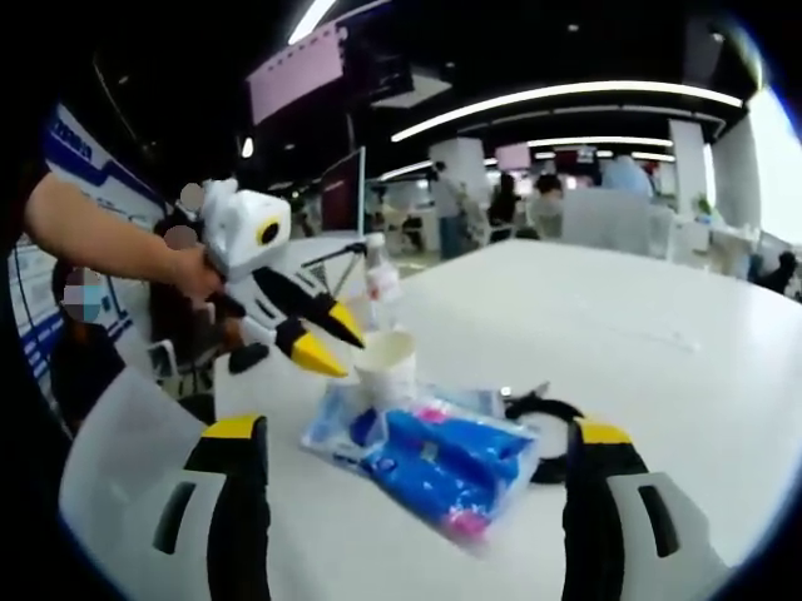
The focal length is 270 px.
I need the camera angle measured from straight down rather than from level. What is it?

Roughly 69 degrees

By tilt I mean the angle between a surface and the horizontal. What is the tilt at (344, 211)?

Roughly 78 degrees

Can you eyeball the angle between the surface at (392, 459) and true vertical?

Roughly 73 degrees

